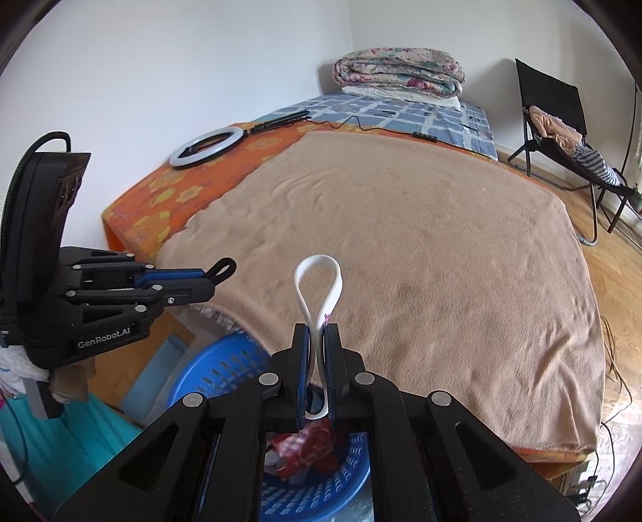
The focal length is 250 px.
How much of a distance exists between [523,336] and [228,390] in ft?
1.347

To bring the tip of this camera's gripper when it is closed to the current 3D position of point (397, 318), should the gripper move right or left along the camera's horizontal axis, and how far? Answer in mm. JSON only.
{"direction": "right", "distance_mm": 79}

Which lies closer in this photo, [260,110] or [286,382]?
[286,382]

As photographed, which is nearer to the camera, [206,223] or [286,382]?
[286,382]

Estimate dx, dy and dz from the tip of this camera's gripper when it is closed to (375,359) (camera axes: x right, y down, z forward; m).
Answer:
(0.052, 0.047, 0.078)

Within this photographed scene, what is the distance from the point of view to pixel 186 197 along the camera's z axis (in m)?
0.466

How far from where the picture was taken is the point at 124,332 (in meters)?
0.098

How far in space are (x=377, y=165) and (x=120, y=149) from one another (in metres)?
0.770

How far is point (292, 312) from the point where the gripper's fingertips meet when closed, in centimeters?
12.1

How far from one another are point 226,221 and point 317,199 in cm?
14.6

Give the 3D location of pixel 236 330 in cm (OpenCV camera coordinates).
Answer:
(-8.4, 6.6, 24.5)

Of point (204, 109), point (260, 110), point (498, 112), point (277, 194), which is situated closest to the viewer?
point (277, 194)

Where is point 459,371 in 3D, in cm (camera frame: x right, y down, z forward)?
(13.3, 9.6, 18.5)

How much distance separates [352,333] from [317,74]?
5.120 feet

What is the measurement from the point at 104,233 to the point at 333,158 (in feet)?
2.376

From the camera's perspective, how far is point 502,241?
282 mm

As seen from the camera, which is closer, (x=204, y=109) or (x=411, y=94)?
(x=204, y=109)

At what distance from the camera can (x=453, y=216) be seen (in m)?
0.321

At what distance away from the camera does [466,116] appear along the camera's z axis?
0.881 meters

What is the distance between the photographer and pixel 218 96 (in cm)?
76.3

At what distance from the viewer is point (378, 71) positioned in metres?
1.010

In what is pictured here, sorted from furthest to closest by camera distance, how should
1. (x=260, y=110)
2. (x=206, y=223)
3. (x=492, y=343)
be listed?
(x=260, y=110) → (x=206, y=223) → (x=492, y=343)

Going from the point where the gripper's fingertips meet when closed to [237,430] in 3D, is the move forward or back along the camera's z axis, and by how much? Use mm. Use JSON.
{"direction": "back", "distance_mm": 80}

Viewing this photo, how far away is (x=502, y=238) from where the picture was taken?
28.5cm

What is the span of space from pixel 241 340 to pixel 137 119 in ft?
2.587

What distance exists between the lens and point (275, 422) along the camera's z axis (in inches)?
2.40

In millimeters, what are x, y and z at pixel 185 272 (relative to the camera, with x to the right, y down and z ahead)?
(-99, 4, 169)
